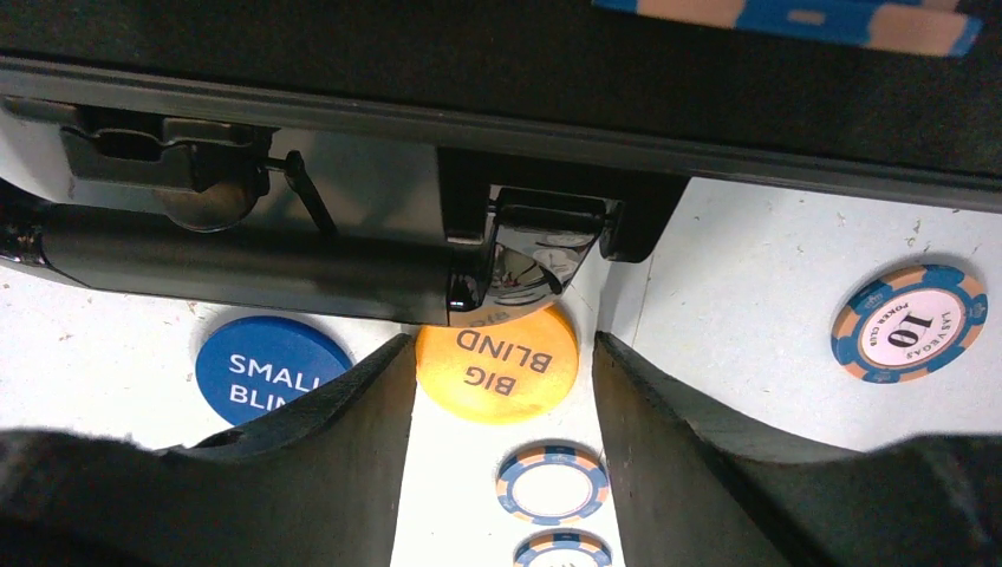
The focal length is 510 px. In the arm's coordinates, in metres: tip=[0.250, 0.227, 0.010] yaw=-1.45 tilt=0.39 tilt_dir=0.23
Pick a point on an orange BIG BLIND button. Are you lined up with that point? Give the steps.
Orange BIG BLIND button: pixel (495, 371)
Spot straight below the gripper: (503, 344)
Offset right in the image ≈ -0.002 m
Offset up in the image ≈ -0.006 m
Image right, in the arm's axes = (cos(yaw), sin(yaw)) = (cos(-1.45), sin(-1.45)) = (0.121, -0.993)
Image up, in the arm's axes = (-sin(yaw), cos(yaw)) = (0.993, 0.121)
Move = offset right × image right + offset up × image up = -0.002 × (0.121, -0.993) + (-0.006) × (0.993, 0.121) = (-0.006, 0.001) m
New position = tip + move = (0.250, 0.227) + (-0.006, 0.001) = (0.244, 0.228) m
Length of the move = √((-0.006)² + 0.001²) = 0.006 m
Lined up (within 0.02 m)? 0.006 < 0.02, so yes
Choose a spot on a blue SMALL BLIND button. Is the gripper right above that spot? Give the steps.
Blue SMALL BLIND button: pixel (269, 359)
Spot straight below the gripper: (503, 344)
Offset right in the image ≈ -0.069 m
Offset up in the image ≈ -0.005 m
Image right, in the arm's axes = (cos(yaw), sin(yaw)) = (cos(-1.45), sin(-1.45)) = (0.121, -0.993)
Image up, in the arm's axes = (-sin(yaw), cos(yaw)) = (0.993, 0.121)
Move = offset right × image right + offset up × image up = -0.069 × (0.121, -0.993) + (-0.005) × (0.993, 0.121) = (-0.013, 0.068) m
New position = tip + move = (0.250, 0.227) + (-0.013, 0.068) = (0.237, 0.295) m
Length of the move = √((-0.013)² + 0.068²) = 0.069 m
Lined up (within 0.02 m)? 0.069 ≥ 0.02, so no
